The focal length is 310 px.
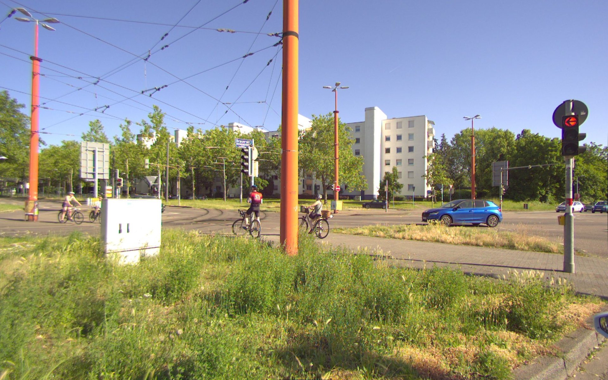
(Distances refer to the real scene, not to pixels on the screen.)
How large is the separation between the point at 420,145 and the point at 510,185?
19236mm

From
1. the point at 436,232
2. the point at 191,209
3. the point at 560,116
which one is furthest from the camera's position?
the point at 191,209

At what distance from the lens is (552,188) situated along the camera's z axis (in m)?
61.6

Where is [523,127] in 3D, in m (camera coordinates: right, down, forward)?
(53.54, -15.37, 76.97)

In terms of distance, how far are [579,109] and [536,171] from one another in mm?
60605

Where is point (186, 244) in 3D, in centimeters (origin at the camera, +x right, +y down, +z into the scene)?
(-305, 127, 792)

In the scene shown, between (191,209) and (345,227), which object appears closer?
(345,227)

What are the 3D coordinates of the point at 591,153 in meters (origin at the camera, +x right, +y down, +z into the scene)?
(65.90, -8.55, 72.17)

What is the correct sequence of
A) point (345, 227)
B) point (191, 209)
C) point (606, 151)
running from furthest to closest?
point (606, 151)
point (191, 209)
point (345, 227)

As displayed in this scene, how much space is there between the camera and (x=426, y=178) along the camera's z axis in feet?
194

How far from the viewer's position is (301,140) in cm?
5702

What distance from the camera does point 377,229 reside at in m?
13.3

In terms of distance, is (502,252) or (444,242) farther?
(444,242)

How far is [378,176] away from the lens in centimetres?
7311

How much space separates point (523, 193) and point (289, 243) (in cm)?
6460

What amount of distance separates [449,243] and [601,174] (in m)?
74.0

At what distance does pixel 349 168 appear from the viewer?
58.1 metres

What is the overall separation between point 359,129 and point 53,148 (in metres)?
65.0

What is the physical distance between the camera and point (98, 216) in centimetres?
663

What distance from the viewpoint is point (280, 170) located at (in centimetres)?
765

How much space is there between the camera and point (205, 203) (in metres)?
43.1

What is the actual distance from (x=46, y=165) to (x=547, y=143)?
330 ft

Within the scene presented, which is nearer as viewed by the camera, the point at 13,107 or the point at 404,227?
the point at 404,227
